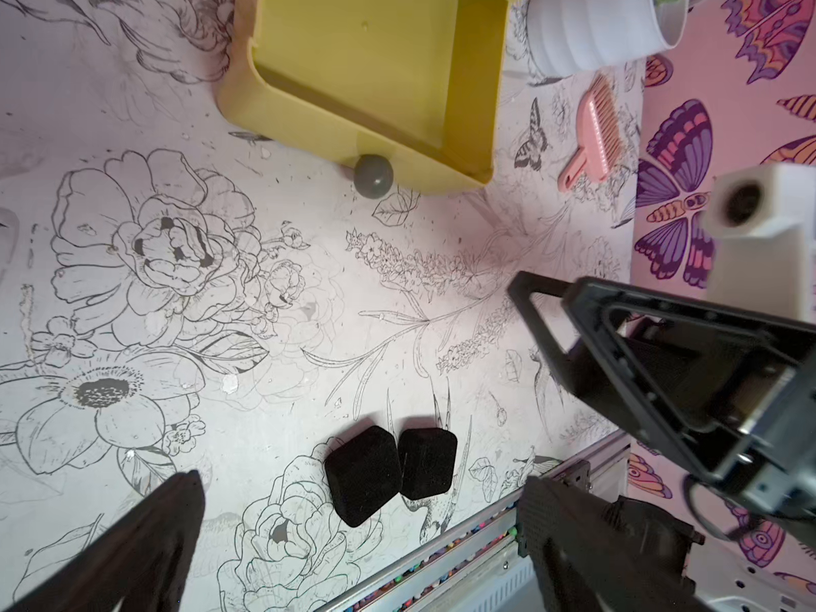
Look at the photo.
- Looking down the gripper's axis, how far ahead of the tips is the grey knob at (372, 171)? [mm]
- 173 millimeters
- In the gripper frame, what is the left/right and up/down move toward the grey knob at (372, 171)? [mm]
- right 5 millimeters / up 57 millimeters
